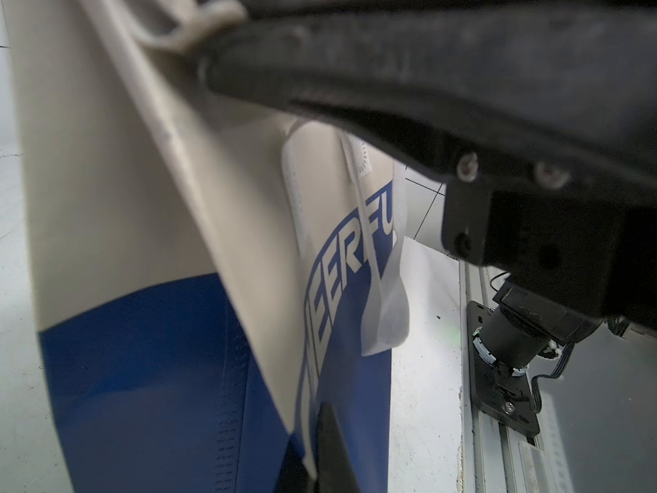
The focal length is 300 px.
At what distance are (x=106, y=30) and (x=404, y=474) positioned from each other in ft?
1.031

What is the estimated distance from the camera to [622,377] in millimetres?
482

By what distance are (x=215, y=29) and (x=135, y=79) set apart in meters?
0.015

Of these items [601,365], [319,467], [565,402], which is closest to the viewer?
[319,467]

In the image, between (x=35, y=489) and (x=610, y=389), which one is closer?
(x=35, y=489)

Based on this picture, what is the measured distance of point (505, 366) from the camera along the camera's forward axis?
1.279 ft

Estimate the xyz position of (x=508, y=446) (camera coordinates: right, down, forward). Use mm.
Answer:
(181, 190, 318)

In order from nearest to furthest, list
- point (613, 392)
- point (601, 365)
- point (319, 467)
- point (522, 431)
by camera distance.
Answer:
point (319, 467) < point (522, 431) < point (613, 392) < point (601, 365)

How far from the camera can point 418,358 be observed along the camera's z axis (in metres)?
0.373

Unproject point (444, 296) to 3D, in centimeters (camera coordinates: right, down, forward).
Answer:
(18.5, 7.6, 50.3)

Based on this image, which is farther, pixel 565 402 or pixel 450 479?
pixel 565 402

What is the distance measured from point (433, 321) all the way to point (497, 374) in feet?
0.310

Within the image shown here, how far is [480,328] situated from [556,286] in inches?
15.35

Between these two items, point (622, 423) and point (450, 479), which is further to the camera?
point (622, 423)

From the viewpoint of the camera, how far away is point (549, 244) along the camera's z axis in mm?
81

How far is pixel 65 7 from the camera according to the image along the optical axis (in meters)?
0.044

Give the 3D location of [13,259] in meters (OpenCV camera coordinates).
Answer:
(-0.332, 0.013, 0.290)

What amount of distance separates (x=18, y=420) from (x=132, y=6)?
0.280 meters

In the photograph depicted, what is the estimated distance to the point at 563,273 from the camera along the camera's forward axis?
0.259 feet

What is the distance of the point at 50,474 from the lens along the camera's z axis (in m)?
0.177

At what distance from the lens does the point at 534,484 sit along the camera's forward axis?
0.961 ft

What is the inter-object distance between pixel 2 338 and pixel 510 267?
358 millimetres

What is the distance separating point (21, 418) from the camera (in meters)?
0.193
